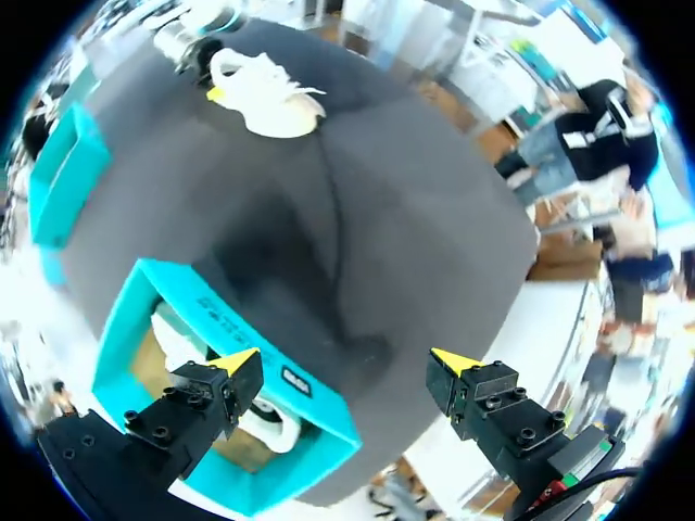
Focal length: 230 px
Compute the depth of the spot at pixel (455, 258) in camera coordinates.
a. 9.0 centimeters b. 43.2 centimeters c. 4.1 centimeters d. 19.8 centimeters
b. 43.2 centimeters
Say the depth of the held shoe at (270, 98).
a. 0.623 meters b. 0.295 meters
b. 0.295 meters
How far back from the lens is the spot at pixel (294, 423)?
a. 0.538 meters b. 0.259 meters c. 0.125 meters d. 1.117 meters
b. 0.259 meters
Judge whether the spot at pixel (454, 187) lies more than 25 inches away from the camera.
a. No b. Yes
a. No
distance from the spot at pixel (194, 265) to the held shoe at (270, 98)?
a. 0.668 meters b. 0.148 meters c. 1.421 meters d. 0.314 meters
d. 0.314 meters
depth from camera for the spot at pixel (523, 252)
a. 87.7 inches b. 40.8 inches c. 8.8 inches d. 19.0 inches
d. 19.0 inches
